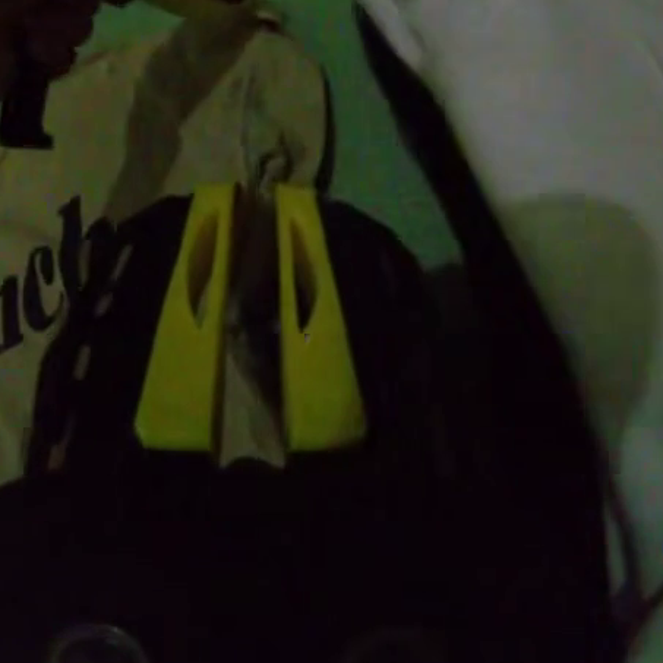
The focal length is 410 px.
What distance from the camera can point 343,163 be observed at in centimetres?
22.4

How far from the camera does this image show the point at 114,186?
270mm

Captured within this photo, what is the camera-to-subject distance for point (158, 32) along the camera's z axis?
10.88 inches

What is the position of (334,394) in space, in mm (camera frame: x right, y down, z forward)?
(1, 11, 73)

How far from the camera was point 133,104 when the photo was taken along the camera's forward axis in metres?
0.27

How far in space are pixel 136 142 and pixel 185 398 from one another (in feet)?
0.93

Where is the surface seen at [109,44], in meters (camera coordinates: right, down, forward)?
(-0.221, -0.278, 0.298)

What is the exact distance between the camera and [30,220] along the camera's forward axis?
292 millimetres

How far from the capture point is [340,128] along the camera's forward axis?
9.02 inches

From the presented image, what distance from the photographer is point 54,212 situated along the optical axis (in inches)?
11.21

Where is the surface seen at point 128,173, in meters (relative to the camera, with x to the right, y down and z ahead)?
(-0.154, -0.114, 0.268)

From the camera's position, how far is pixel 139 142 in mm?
267

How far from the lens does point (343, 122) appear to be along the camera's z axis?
0.749 ft
